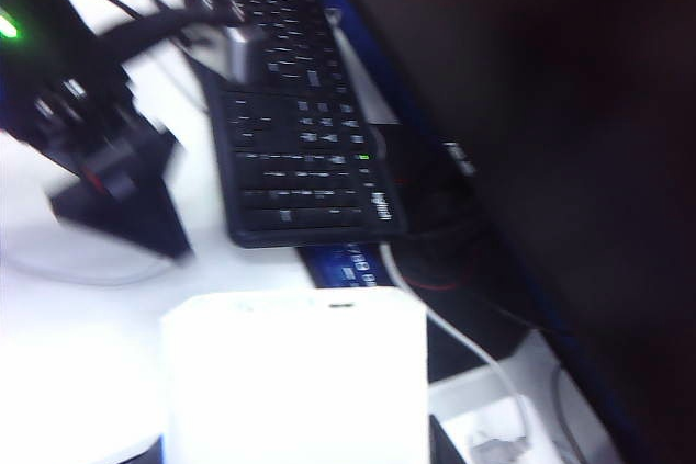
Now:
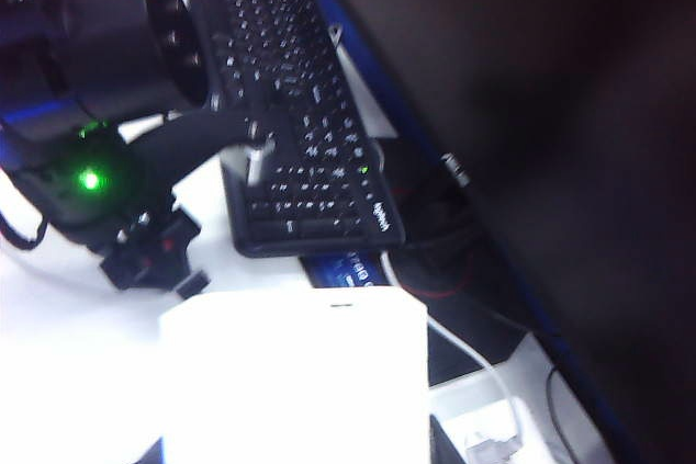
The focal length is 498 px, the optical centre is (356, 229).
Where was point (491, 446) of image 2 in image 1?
[496, 446]
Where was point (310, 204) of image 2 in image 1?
[307, 192]
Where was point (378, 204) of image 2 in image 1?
[379, 194]
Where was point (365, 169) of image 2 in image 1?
[365, 156]
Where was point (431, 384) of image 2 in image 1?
[432, 381]
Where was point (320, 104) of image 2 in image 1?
[316, 88]
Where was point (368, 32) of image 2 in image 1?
[369, 9]
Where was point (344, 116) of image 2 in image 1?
[342, 101]
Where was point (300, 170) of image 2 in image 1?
[296, 157]
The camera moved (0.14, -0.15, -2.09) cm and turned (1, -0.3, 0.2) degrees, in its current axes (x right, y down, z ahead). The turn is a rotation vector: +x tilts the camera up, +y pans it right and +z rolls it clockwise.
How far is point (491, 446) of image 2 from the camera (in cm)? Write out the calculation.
Match in image 1: (496, 446)
Lens distortion: small
Corrected for the turn = (496, 446) rotated by (-1, 0.3, -0.2) degrees = (501, 456)
Shift in x = 501 − 491 = 10 px
Pixels from centre = 501 − 356 = 145 px
Depth = (focal length × move right − pixels from centre × move ahead) / shift = (498 × 0.14 − 145 × (-2.09)) / 10 = (69.72 − (-303.05)) / 10 = 372.77 / 10 = 37.3 cm
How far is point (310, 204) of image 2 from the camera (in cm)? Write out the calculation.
Match in image 1: (307, 192)
Lens distortion: small
Corrected for the turn = (307, 192) rotated by (-1, 0.3, -0.2) degrees = (310, 201)
Shift in y = 201 − 204 = -3 px, too small to triangulate
Depth ≈ 42.6 cm
